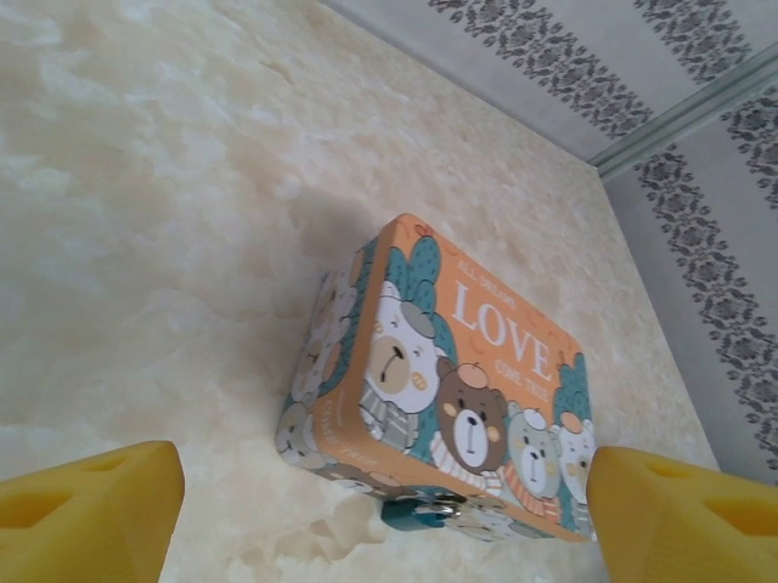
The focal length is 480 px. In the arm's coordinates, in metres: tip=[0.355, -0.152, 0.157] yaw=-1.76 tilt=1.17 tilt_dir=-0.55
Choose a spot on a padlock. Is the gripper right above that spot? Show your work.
Padlock: pixel (419, 511)
Going straight down, the gripper lands at: (145, 534)
Error right in the image ≈ 0.122 m
Error up in the image ≈ 0.018 m
Image right, in the arm's axes = (cos(yaw), sin(yaw)) = (cos(-1.76), sin(-1.76)) = (-0.188, -0.982)
Image up, in the arm's axes = (-sin(yaw), cos(yaw)) = (0.982, -0.188)
Move = error right × image right + error up × image up = 0.122 × (-0.188, -0.982) + 0.018 × (0.982, -0.188) = (-0.005, -0.123) m
New position = tip + move = (0.355, -0.152) + (-0.005, -0.123) = (0.350, -0.275) m
Length of the move = √((-0.005)² + (-0.123)²) = 0.123 m
Lined up (within 0.02 m)? 0.123 ≥ 0.02, so no
